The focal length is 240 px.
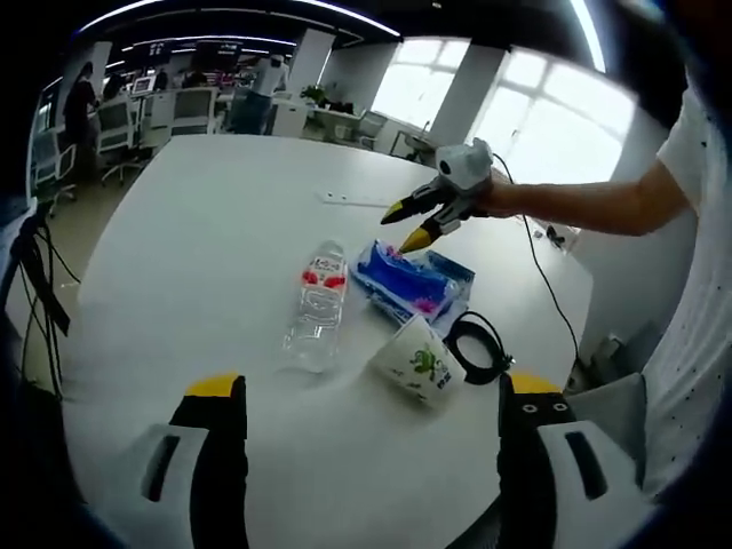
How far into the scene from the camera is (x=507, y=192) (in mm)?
323

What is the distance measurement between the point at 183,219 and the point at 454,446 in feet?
1.598

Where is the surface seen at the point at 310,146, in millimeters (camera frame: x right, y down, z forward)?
(-242, -486, 827)

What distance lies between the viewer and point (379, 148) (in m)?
3.211

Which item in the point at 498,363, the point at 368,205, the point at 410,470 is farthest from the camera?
the point at 368,205

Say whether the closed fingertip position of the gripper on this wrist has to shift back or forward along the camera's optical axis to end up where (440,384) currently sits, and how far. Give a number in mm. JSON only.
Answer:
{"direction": "forward", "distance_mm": 72}

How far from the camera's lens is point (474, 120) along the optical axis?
2.345 m

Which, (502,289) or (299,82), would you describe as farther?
(299,82)

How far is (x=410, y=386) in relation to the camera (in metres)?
0.204

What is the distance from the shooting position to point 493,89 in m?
2.045

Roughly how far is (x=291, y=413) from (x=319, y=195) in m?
0.449

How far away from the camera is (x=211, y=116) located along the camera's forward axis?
4.814 feet

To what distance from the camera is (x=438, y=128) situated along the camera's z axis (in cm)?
279.2

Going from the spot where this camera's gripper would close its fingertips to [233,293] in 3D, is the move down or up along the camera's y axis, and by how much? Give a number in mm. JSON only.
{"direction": "up", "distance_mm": 26}

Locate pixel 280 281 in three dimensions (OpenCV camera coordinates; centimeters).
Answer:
(-11.4, 1.2, 28.5)

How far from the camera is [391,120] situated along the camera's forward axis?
11.384 feet

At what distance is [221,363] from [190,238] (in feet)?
0.674

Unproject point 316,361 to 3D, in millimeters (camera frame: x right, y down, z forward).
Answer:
(-53, 84, 210)

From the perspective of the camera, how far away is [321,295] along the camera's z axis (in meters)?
0.220

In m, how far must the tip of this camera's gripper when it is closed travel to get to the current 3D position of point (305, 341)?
0.090

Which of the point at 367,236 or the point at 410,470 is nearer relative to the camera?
the point at 410,470

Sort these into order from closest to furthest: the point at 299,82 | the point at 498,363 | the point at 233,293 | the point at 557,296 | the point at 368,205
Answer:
the point at 233,293 < the point at 498,363 < the point at 368,205 < the point at 557,296 < the point at 299,82

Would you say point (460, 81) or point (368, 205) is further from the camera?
point (460, 81)

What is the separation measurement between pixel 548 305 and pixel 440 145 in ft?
9.643

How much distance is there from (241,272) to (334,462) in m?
0.238

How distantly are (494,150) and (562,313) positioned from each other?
99.34 inches

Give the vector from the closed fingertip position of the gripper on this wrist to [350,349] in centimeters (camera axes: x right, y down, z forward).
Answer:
(-2.1, 3.3, 12.5)
